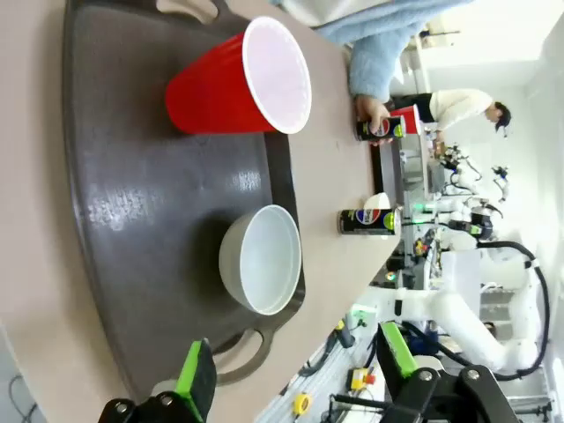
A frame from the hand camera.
When you look at this photo, can you tell me which of the two, the spot at pixel [342, 17] or the spot at pixel [74, 220], is positioned farther away from the camera that took it?
Answer:
The spot at pixel [342, 17] is further away.
Tell me the distance from the viewpoint to the spot at pixel [515, 63].
Answer:
2672mm from the camera.
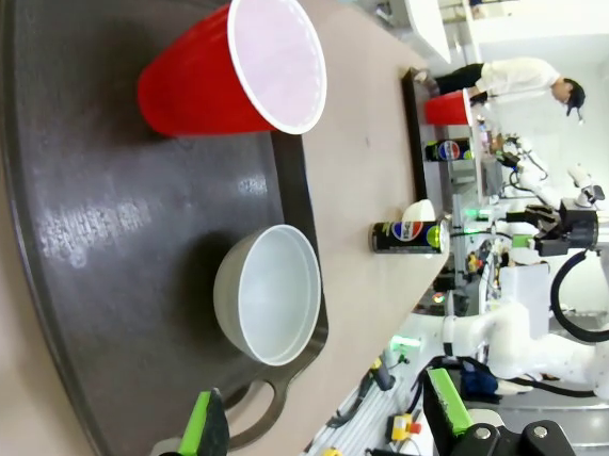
When you look at this photo, can you tell me which of the two, the spot at pixel [466, 205] or the spot at pixel [489, 54], is positioned farther away from the camera that took it?
Answer:
The spot at pixel [489, 54] is further away.
Tell me the distance from the viewpoint to the spot at pixel [366, 28].
Answer:
637mm from the camera.
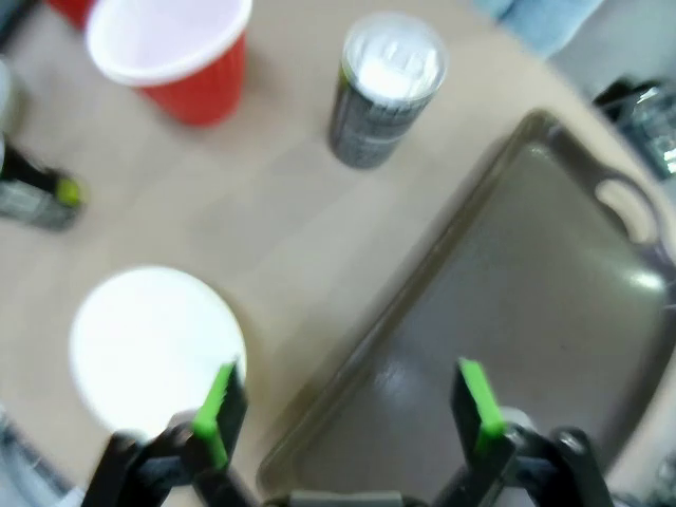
When you look at this photo, can you tell me which of the two, the spot at pixel [648, 315] or the spot at pixel [168, 320], is positioned farther away from the camera that took it?
Answer:
The spot at pixel [648, 315] is further away.
Tell me the distance from the viewpoint to the spot at pixel [171, 227].
Answer:
262mm from the camera.
